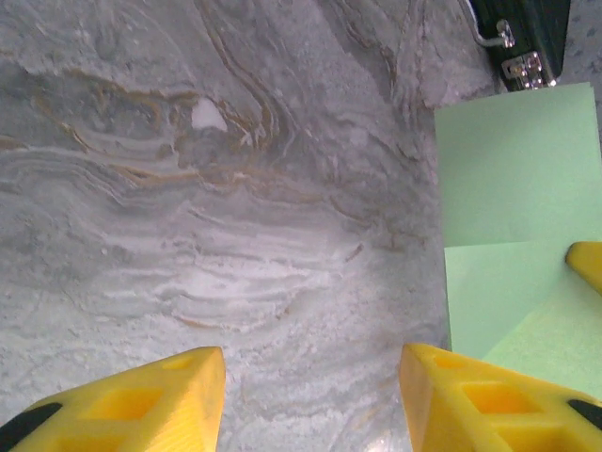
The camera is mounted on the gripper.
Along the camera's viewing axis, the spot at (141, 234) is 18 cm out.
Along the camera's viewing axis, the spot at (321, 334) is 26 cm out.
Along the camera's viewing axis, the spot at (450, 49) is 41 cm out.
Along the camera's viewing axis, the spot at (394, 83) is 33 cm out.
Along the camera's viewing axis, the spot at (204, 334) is 20 cm out.
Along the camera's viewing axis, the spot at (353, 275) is 29 cm out.
